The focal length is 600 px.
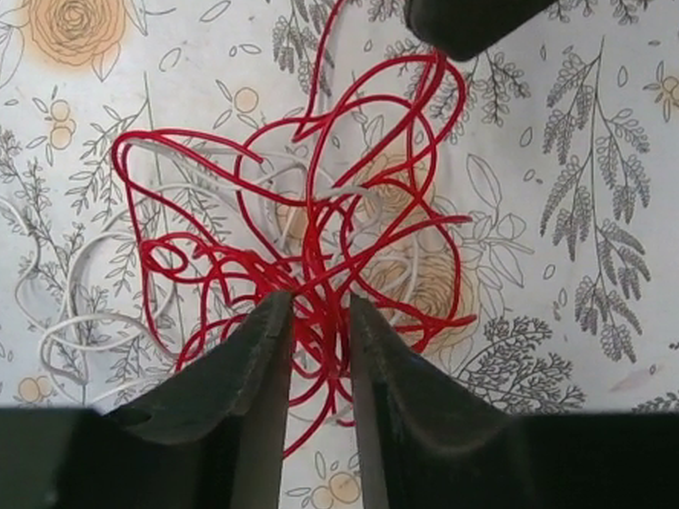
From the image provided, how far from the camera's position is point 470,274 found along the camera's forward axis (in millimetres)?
216

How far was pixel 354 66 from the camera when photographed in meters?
0.21

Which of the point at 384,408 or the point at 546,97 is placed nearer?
the point at 384,408

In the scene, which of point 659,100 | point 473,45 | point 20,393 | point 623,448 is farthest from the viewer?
point 20,393

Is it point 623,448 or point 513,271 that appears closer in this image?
point 623,448

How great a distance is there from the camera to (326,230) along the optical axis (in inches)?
8.70

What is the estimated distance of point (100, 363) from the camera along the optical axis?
24.0 cm

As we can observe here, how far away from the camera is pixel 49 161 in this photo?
0.766 feet

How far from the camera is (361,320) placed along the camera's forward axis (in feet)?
0.40

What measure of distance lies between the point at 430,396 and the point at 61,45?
21.2cm

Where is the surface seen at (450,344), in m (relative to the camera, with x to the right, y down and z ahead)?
(0.040, 0.033, 0.220)

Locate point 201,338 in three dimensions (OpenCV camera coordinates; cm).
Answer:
(-5.4, 3.2, 23.2)

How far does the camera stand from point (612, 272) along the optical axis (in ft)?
0.69

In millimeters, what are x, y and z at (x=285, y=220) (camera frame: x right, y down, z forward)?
(-20, -13, 223)

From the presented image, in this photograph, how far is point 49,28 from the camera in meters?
0.23

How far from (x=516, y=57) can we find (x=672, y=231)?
0.08 metres

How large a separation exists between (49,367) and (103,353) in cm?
2.5

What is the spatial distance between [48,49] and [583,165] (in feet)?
0.67

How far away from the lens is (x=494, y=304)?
0.22 meters

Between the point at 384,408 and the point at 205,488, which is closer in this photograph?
the point at 205,488

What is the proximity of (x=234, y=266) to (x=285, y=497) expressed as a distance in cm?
9.2

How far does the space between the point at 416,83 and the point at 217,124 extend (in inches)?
2.94

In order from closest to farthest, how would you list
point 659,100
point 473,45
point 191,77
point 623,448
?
point 623,448 < point 473,45 < point 659,100 < point 191,77
